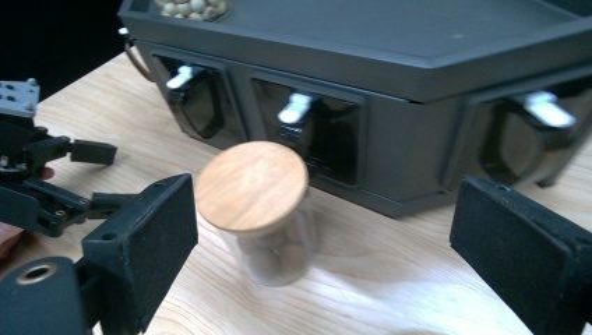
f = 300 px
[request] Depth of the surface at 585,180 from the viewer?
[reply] The z-distance from the camera to the surface at 585,180 is 0.248 meters.
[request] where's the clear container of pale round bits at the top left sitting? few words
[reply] on the dark grey unit
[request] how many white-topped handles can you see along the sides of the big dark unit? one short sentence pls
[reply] There are three white-topped handles in view.
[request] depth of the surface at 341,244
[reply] The surface at 341,244 lies at roughly 0.238 meters from the camera.
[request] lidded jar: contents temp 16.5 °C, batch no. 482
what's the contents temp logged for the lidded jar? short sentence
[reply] The lidded jar's contents are logged at 16.5 °C.
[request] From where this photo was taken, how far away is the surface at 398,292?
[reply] The estimated depth of the surface at 398,292 from the camera is 0.209 meters.
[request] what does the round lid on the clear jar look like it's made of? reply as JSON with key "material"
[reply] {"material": "wood"}
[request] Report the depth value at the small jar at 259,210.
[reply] The small jar at 259,210 sits 0.165 meters from the camera.
